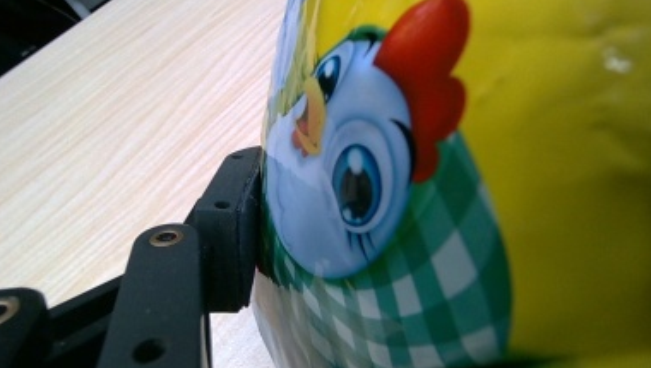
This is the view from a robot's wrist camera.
Operator: Determine whether pixel (x=134, y=120) or pixel (x=639, y=343) is closer to the camera. Reply in plain English.
Robot: Measured from the camera, the closer of pixel (x=134, y=120) and pixel (x=639, y=343) is pixel (x=639, y=343).
Operator: Guess how far pixel (x=220, y=351) is from the lens. Reply in plain English.
Robot: From the lens, pixel (x=220, y=351) is about 16.2 cm away.
Operator: What depth would a depth sensor at the camera report for pixel (x=88, y=178)? Reply in plain English.
Robot: Pixel (x=88, y=178) appears at a camera distance of 24.8 cm.
Operator: Is pixel (x=153, y=216) nearer than 10 cm to the camera or not? Return a boolean.
Robot: false
